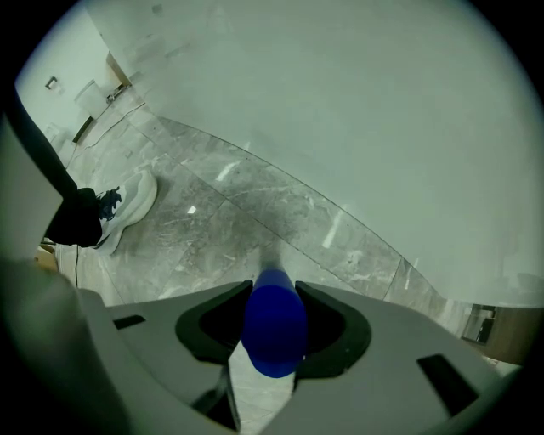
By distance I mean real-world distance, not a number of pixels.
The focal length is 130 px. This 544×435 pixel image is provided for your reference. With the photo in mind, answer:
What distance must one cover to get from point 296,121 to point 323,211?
0.165 m

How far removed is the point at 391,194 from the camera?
131 millimetres

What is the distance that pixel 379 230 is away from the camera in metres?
0.204

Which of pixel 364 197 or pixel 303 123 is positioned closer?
pixel 303 123

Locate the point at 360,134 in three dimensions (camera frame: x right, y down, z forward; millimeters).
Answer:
(88, -85, 102)

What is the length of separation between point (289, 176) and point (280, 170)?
0.022m

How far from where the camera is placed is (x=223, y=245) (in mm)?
222

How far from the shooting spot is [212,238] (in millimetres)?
224

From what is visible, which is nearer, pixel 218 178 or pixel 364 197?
pixel 364 197

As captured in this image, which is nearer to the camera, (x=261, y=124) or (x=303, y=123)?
(x=303, y=123)

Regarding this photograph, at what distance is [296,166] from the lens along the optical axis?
21.6cm

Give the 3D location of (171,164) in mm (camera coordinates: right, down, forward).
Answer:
(-260, -138, 260)

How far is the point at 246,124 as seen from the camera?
18.8 centimetres

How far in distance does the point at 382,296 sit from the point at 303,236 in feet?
0.736

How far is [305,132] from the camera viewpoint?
5.64 inches

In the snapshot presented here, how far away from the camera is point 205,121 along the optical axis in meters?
0.238

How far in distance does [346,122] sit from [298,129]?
0.204 feet

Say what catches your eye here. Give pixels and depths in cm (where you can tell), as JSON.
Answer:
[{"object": "blue plastic bottle", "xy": [274, 330]}, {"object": "white glossy bathtub", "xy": [382, 127]}, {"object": "grey marble-patterned tile floor", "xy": [212, 223], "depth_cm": 23.1}]
